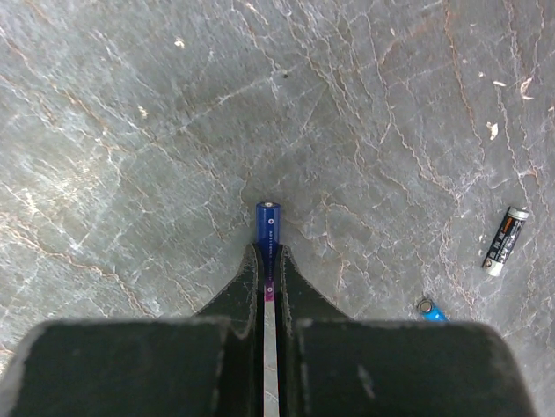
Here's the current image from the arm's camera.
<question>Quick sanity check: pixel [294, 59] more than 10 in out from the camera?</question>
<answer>No</answer>
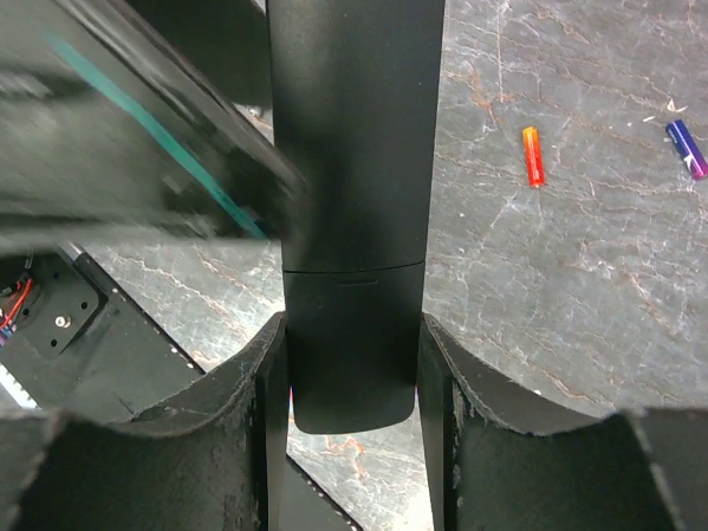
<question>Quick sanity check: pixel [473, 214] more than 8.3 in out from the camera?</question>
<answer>Yes</answer>
